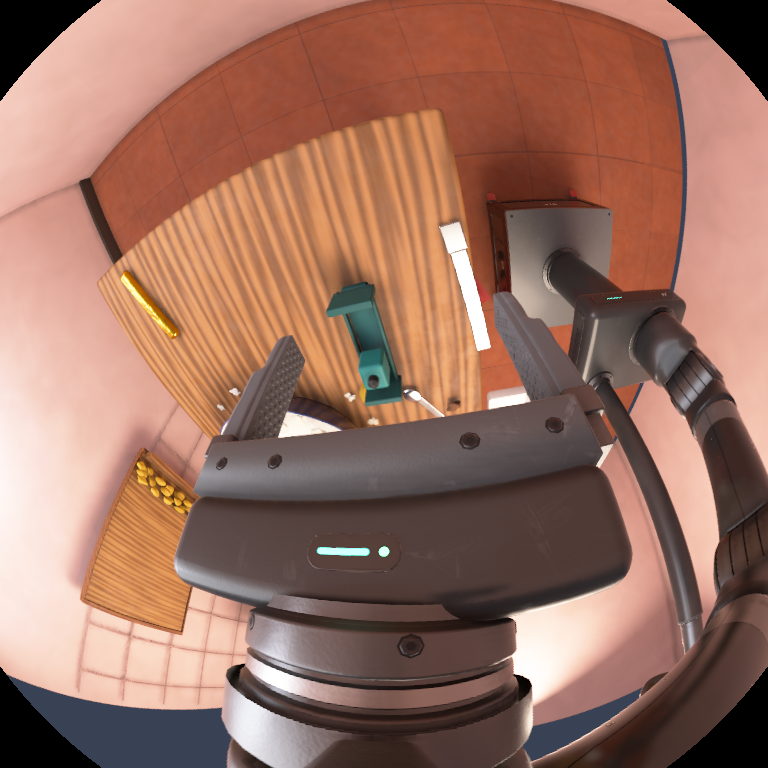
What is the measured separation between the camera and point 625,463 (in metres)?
1.922

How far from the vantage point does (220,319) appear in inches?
25.33

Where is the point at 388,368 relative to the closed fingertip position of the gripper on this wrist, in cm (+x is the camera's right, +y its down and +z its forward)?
(0.6, -0.5, 50.7)

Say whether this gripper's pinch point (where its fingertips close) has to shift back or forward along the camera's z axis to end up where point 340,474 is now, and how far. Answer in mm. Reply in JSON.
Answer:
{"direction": "back", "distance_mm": 87}

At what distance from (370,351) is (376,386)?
0.086 meters

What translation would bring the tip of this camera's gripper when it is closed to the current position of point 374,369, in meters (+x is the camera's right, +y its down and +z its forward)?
(-0.024, 0.000, 0.452)

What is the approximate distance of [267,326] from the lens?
658mm

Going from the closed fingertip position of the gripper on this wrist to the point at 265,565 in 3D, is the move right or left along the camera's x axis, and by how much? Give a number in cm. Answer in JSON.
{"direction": "left", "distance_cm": 2.9}

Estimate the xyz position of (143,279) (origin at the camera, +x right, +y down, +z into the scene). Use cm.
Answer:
(-65.1, -28.3, 54.9)

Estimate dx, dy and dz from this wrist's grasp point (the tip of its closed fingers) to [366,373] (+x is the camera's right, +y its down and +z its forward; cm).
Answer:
(-4.2, 0.8, 46.0)

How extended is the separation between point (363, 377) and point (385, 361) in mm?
62

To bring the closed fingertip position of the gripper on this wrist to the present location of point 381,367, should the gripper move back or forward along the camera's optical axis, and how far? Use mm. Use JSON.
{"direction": "forward", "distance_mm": 449}

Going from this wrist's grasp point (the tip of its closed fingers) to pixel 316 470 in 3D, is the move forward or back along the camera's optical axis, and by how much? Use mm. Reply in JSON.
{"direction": "back", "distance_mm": 85}

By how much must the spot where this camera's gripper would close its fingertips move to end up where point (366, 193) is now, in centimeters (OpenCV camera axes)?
(-3.7, -32.3, 30.0)

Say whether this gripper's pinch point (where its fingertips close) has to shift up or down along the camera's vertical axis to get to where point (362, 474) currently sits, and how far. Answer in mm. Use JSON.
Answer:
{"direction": "down", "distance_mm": 51}

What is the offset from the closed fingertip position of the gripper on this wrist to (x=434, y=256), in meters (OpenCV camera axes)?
(0.097, -0.226, 0.381)

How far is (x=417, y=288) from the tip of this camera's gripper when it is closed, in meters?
0.470

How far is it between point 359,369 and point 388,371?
0.076 m

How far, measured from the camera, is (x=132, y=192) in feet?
2.819

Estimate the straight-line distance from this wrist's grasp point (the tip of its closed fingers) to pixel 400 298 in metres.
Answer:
0.477
